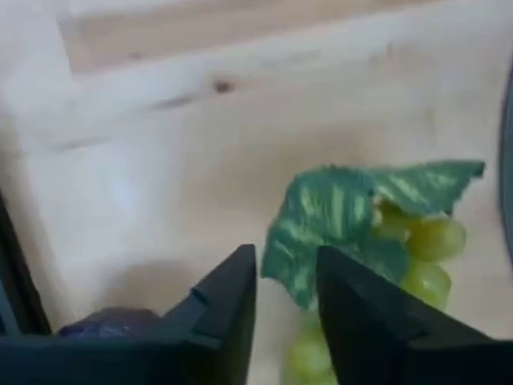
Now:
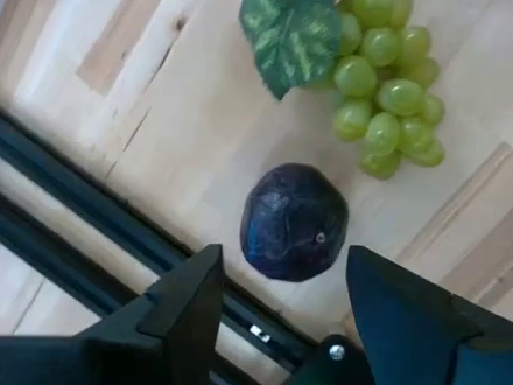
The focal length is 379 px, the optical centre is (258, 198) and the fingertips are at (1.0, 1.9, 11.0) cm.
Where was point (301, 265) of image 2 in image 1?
out of view
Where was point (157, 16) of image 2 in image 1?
[204, 58]
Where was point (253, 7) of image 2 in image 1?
[319, 192]
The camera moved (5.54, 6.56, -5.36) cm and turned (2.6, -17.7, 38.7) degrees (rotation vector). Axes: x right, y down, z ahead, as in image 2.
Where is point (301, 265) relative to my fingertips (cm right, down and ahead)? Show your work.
Match in image 1: out of view, so can't triangulate
Depth by eye ≈ 19.4 cm
Right of the camera = (x - centre x) · depth / focal length = (301 - 258) · 19.4 / 379 = 2.2 cm
Down from the camera = (y - centre y) · depth / focal length = (265 - 198) · 19.4 / 379 = 3.4 cm
From the fingertips = (right, down, depth) - fingertips = (2.2, 3.4, 19.4) - (1.0, 1.9, 11.0) = (1.2, 1.5, 8.4) cm
Would the fingertips close on that exact spot? no
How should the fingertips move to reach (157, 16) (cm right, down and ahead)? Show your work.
Match in image 1: (204, 58)
Lens distortion: small
Without the rotation = (204, 58) rotated by (-2.6, 17.7, -38.7) degrees = (246, 104)
Parallax in x = 246 - 157 = 89 px
Pixels from centre = 246 - 258 = -12 px
Depth = (focal length · move right - pixels from centre · move ahead) / parallax = (379 · 5.54 - (-12) · (-5.36)) / 89 = (2099.66 - 64.32) / 89 = 2035.34 / 89 = 22.9 cm
Right of the camera = (x - centre x) · depth / focal length = (157 - 258) · 22.9 / 379 = -6.1 cm
Down from the camera = (y - centre y) · depth / focal length = (16 - 198) · 22.9 / 379 = -11.0 cm
From the fingertips = (right, down, depth) - fingertips = (-6.1, -11.0, 22.9) - (1.0, 1.9, 11.0) = (-7.1, -12.9, 11.9) cm
Would the fingertips close on that exact spot? no
